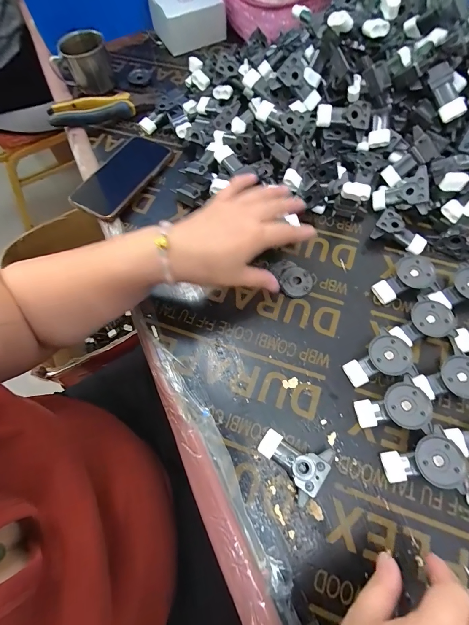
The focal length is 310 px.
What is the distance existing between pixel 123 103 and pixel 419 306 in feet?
1.784

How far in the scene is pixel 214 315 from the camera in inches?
14.98

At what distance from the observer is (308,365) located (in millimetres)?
352

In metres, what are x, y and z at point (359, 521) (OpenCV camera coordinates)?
(0.118, 0.197, 0.288)

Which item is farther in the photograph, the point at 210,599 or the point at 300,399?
the point at 210,599

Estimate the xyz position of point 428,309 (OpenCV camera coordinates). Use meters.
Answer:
(0.216, -0.003, 0.343)

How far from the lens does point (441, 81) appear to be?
37.7cm

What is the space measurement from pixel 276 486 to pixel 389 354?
0.179 meters

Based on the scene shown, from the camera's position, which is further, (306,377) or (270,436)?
(306,377)

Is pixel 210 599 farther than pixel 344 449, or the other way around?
pixel 210 599

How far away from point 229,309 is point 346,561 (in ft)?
0.902

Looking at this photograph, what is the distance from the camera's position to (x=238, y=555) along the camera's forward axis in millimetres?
272

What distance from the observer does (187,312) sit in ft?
1.256

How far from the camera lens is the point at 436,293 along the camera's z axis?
367 mm

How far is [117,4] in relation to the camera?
1.529 ft

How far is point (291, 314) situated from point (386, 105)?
0.305 metres

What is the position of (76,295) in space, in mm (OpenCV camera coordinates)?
(-161, -17, 314)

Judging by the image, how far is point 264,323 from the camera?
14.70 inches

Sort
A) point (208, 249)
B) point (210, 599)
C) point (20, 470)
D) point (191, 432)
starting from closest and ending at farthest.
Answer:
1. point (20, 470)
2. point (208, 249)
3. point (191, 432)
4. point (210, 599)

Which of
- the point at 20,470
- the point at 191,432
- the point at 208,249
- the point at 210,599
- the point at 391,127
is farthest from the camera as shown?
the point at 391,127

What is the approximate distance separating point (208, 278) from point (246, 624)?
0.302 meters

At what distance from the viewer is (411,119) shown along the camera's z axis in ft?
1.354

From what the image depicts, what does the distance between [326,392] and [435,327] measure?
0.138 meters
